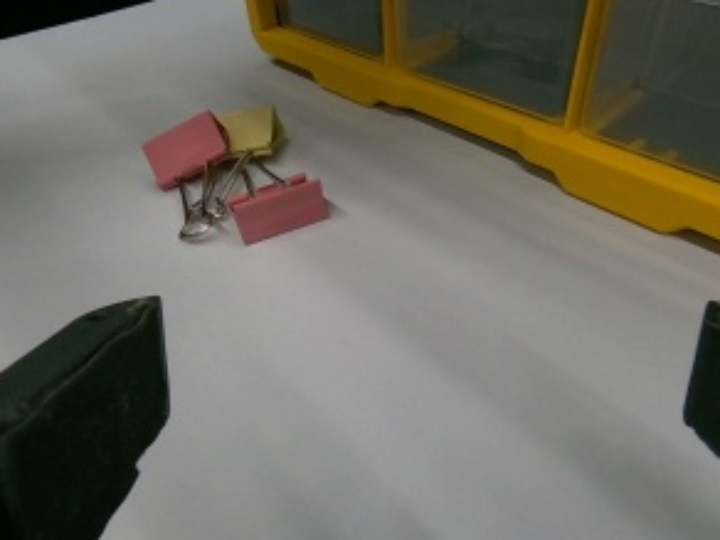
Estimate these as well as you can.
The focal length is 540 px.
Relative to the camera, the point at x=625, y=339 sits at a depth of 19.1 centimeters.
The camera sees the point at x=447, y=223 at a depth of 24.8 centimeters.
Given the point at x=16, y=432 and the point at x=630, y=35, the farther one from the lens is the point at x=630, y=35.
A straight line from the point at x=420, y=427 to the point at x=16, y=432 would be 13.4 centimeters long.
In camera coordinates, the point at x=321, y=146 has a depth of 31.1 centimeters.
